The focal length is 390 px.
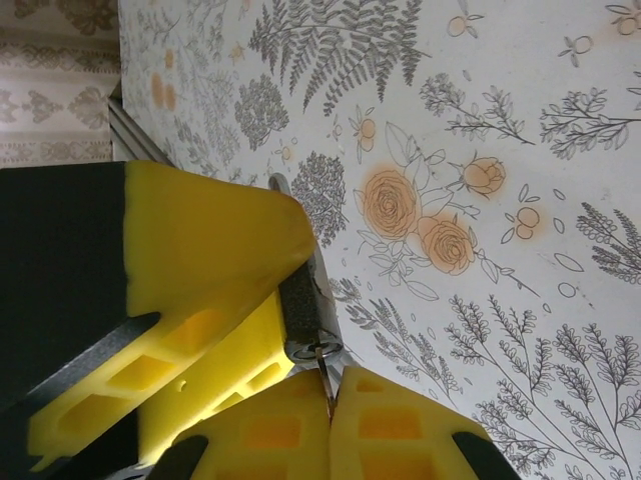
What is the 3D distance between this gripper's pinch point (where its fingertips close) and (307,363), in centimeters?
0.8

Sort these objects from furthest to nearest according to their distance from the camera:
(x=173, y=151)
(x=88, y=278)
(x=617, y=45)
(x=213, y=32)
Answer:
(x=173, y=151), (x=213, y=32), (x=617, y=45), (x=88, y=278)

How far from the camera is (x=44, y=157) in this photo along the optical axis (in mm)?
613

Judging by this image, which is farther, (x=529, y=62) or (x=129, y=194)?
(x=529, y=62)

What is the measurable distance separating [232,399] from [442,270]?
5.04 inches

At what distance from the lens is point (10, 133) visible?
1.866ft

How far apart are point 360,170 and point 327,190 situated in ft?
0.108

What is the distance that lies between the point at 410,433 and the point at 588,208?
4.71 inches

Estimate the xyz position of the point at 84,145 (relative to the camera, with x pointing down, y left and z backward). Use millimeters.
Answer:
(-156, 394, -640)

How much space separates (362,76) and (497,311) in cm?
14.0

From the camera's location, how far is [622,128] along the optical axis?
5.13 inches

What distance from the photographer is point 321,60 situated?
0.235 metres

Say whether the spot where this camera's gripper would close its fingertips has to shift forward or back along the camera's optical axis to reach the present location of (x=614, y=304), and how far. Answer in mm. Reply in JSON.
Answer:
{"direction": "forward", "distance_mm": 49}

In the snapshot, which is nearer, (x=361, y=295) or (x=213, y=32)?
(x=361, y=295)

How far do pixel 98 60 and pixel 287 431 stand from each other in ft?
2.262

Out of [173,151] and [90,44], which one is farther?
[90,44]

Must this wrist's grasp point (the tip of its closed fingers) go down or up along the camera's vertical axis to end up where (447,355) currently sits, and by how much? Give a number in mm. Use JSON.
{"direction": "down", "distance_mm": 25}

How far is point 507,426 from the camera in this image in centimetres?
18.5

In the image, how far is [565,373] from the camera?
160 millimetres

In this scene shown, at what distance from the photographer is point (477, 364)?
7.56 inches

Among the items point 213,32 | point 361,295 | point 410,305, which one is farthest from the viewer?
point 213,32

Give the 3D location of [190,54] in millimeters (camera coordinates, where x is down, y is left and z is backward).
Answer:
(-175, 125, -366)

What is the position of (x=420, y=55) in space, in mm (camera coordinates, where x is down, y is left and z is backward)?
(-87, -46, -183)

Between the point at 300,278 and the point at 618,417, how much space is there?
0.146 metres

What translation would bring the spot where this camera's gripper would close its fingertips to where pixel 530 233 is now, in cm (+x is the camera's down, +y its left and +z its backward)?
(-3.8, -8.4, -6.7)

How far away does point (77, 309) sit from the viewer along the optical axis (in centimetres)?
6.2

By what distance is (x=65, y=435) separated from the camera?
0.070 m
